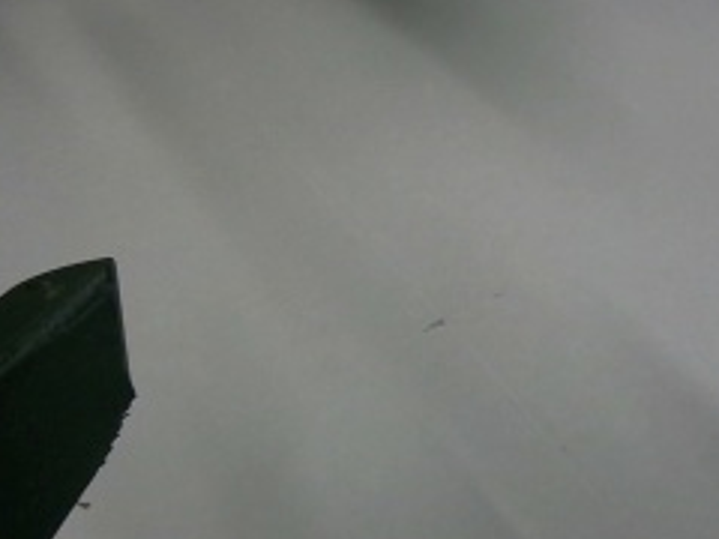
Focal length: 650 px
the point at column 618, row 10 range from camera ... 0.253 m
the point at column 229, row 294 or the point at column 372, row 73 in front ... the point at column 229, row 294
range to the point at column 241, row 55 ... 0.241 m
distance camera to the point at column 714, row 519 ... 0.135 m
the point at column 681, row 531/the point at column 672, row 279 closer to camera ... the point at column 681, row 531
estimated 3D distance, the point at column 372, row 73 to the point at column 229, row 294 ... 0.104 m
